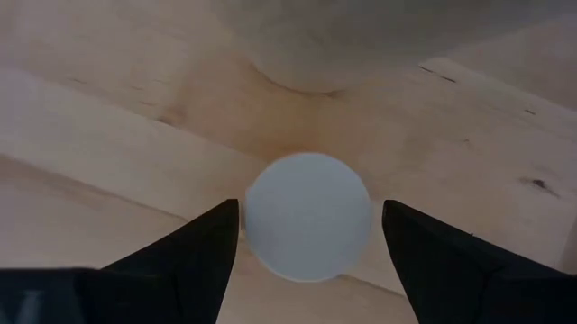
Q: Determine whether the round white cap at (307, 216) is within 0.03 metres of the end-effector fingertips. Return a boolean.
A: true
